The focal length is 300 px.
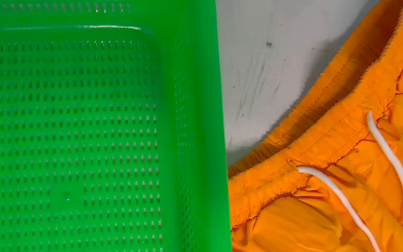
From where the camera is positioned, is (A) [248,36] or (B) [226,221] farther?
(A) [248,36]

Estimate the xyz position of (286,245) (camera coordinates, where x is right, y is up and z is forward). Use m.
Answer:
(0.077, -0.102, 0.257)

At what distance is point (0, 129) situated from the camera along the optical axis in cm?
28.6

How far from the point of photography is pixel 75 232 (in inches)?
10.37

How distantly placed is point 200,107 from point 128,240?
138 mm

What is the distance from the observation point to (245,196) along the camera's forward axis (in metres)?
0.271

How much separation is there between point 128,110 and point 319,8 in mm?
228

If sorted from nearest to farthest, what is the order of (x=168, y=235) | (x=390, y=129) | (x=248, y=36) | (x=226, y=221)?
(x=226, y=221) → (x=168, y=235) → (x=390, y=129) → (x=248, y=36)

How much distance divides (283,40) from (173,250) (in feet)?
0.761

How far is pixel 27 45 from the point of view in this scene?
0.311 metres

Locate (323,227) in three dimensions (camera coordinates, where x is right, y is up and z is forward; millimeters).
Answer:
(113, -88, 263)

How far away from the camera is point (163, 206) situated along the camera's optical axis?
277 millimetres

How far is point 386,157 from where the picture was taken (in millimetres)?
296

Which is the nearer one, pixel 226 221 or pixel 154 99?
pixel 226 221

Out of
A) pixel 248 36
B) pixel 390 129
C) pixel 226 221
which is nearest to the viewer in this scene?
pixel 226 221

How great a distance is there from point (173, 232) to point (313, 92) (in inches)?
7.56

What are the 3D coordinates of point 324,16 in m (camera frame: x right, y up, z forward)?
(0.132, 0.103, 0.354)

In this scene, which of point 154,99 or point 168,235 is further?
point 154,99

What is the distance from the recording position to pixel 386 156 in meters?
0.296

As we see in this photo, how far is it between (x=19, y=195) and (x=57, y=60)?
12.3 centimetres

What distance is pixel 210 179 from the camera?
19.4cm

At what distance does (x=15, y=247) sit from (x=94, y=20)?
0.210 metres

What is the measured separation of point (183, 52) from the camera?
264 millimetres
